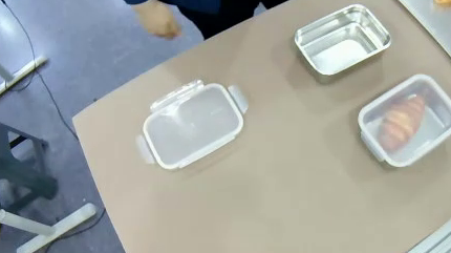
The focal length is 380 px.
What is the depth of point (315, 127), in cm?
74.0
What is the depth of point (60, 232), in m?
1.475
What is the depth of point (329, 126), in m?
0.740
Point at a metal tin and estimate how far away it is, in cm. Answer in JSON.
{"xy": [348, 37], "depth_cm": 81.3}
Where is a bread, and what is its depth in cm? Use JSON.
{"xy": [402, 121], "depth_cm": 71.5}
